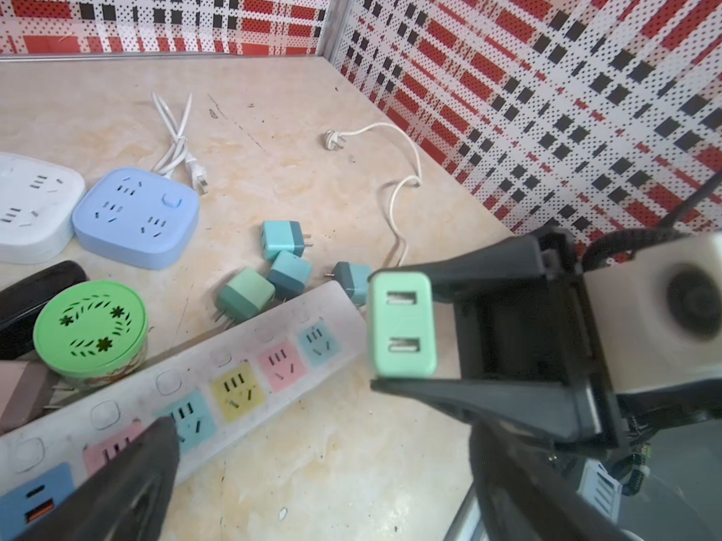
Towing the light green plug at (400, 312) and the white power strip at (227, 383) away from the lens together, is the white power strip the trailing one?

no

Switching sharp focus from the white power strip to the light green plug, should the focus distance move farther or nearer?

nearer

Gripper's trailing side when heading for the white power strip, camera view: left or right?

right

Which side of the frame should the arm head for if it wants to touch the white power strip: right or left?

left

